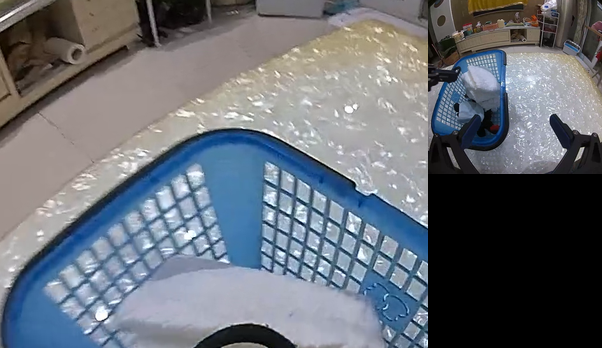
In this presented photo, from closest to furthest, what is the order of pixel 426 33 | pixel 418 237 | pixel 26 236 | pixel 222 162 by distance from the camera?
pixel 418 237 < pixel 222 162 < pixel 26 236 < pixel 426 33

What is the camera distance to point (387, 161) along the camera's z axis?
38.0 centimetres

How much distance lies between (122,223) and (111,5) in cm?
151.8

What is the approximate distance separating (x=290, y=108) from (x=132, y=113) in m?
0.93

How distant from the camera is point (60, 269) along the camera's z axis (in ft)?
0.62

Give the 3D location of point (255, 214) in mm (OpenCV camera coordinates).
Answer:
(27, 26, 250)

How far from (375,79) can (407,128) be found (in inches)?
4.36

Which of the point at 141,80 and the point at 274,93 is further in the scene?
the point at 141,80

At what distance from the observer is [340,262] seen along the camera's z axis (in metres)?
0.21

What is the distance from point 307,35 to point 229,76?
454 millimetres

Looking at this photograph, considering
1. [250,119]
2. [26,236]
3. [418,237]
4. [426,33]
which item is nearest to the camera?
[418,237]

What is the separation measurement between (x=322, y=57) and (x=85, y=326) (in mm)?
484

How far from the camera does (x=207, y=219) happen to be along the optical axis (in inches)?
9.84

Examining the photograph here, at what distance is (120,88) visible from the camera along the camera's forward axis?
4.700ft

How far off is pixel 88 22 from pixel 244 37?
646mm

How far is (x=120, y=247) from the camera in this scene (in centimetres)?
21.2

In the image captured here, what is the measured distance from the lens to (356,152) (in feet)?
1.30

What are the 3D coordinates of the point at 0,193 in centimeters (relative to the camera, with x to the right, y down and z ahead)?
(-70.3, 2.1, 114.5)

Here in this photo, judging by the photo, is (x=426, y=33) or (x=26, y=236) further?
(x=426, y=33)

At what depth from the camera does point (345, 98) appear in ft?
1.53

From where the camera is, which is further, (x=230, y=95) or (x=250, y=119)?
(x=230, y=95)

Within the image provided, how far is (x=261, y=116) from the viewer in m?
0.46

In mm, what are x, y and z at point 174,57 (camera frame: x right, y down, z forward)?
(-176, -480, 1550)
